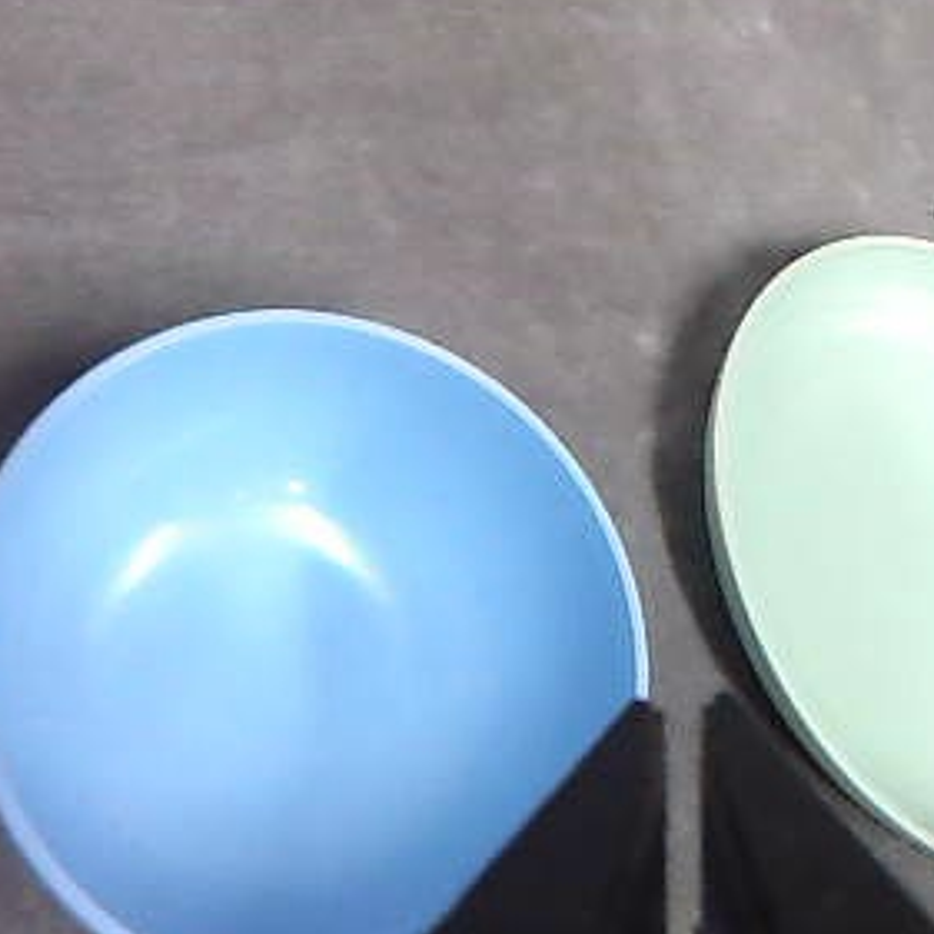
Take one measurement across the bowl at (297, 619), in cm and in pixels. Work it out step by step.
Actual size ≈ 13.8 cm
Edge pixels: (43, 883), (496, 383)
Apparent size = √((496 − 43)² + (883 − 383)²) = 675 px
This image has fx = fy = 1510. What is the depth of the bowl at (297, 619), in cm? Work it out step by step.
Depth = focal length × actual size / apparent size = 1510 × 13.8 / 675 = 30.9 cm
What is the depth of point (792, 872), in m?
0.091
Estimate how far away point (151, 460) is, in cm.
31.4
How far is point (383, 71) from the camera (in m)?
0.422
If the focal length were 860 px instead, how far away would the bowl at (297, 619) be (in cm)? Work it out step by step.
Depth = focal length × actual size / apparent size = 860 × 13.8 / 675 = 17.6 cm
